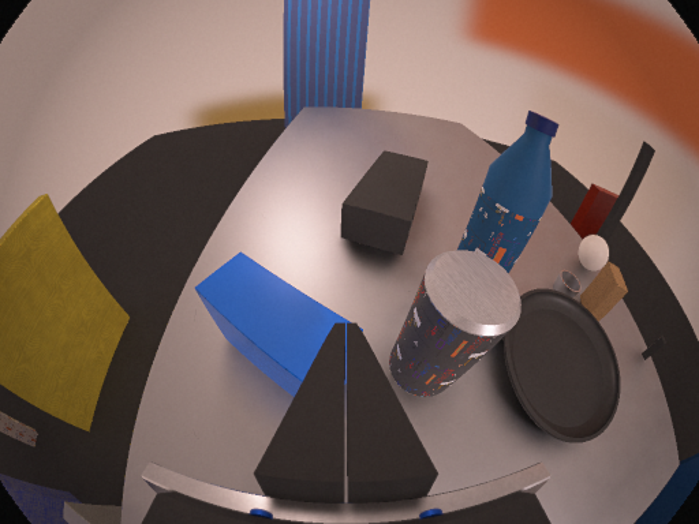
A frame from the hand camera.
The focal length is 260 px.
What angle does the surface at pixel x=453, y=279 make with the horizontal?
0 degrees

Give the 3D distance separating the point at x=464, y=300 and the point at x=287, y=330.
4.2 inches

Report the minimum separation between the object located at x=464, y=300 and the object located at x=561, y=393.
2.0 inches

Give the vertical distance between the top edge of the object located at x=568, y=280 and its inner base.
0.9 inches

